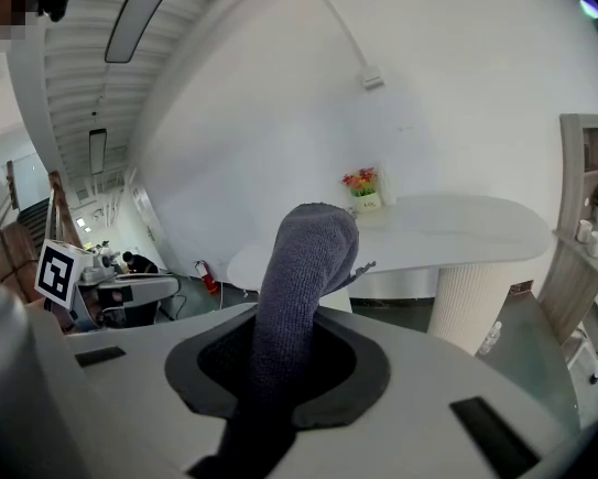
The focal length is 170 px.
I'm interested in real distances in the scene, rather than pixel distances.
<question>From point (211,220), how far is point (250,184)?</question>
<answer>0.67 meters</answer>
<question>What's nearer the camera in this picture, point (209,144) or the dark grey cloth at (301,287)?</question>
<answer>the dark grey cloth at (301,287)</answer>
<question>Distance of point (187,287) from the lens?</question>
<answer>2.34 meters</answer>
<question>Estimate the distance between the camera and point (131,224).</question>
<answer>3.00 meters</answer>
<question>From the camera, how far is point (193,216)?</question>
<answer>1.59 meters</answer>
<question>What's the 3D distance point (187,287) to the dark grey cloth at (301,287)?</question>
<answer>2.98 meters</answer>
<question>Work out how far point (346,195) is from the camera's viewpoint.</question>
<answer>0.87 meters</answer>
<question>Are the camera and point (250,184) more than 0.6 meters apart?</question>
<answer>yes</answer>
